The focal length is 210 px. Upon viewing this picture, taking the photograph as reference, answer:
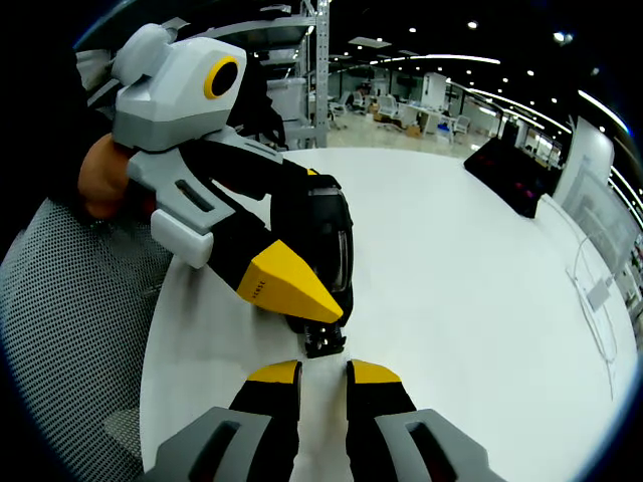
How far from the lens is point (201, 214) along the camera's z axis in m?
0.08

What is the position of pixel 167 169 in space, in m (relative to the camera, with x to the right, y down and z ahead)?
(-0.077, -0.042, 0.077)

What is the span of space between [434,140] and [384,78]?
2.36 metres

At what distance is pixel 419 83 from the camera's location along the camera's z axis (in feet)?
11.52

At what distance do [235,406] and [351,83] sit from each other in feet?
18.90

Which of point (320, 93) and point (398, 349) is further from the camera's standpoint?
point (320, 93)

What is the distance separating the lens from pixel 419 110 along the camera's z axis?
9.496 feet

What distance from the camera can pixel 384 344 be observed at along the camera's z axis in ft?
0.45

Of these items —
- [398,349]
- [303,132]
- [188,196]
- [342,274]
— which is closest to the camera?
[188,196]

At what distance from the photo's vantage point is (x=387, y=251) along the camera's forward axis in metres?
0.20

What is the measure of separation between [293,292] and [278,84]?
1107 millimetres

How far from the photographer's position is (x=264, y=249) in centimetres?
8.9

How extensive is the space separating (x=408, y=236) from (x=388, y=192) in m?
0.10

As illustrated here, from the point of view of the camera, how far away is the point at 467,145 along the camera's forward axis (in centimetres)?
314.6

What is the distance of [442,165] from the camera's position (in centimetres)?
40.8

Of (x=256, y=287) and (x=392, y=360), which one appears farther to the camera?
(x=392, y=360)

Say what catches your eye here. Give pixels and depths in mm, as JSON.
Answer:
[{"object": "blade hook", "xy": [324, 344], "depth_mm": 127}]

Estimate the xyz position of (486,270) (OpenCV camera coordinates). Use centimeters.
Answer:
(18.2, 1.7, 18.8)
